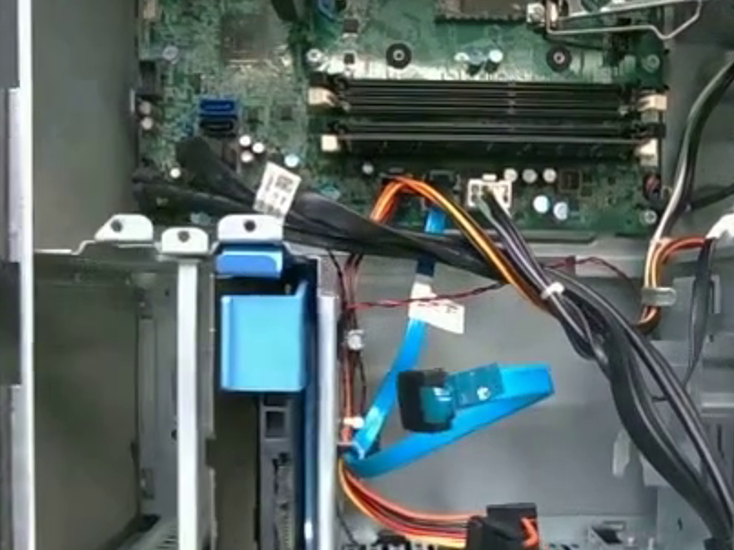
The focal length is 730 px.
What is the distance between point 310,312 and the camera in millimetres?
212

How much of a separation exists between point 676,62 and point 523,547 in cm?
26.6

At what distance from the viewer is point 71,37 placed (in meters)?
0.26

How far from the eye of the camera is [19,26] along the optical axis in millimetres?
190

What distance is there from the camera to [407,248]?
28.2 centimetres

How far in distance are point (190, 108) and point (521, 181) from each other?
15.6 centimetres

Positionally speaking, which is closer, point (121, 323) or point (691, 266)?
point (691, 266)

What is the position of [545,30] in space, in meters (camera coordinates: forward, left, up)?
(0.339, -0.083, 0.113)

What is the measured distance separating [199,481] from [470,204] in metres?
0.17

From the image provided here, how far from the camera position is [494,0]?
1.113 feet

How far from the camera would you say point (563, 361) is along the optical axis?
1.158 ft

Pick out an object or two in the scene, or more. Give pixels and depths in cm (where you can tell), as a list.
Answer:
- blue cable (450, 403)
- disk (257, 352): 19.7 cm

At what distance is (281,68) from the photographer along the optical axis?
0.34 metres

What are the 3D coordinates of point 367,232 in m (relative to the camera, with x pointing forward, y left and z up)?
(0.273, 0.000, 0.016)

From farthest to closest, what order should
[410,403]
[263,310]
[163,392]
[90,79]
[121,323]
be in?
1. [163,392]
2. [121,323]
3. [90,79]
4. [410,403]
5. [263,310]

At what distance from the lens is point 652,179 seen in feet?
1.07

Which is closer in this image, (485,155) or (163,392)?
(485,155)

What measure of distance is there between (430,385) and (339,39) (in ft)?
0.59
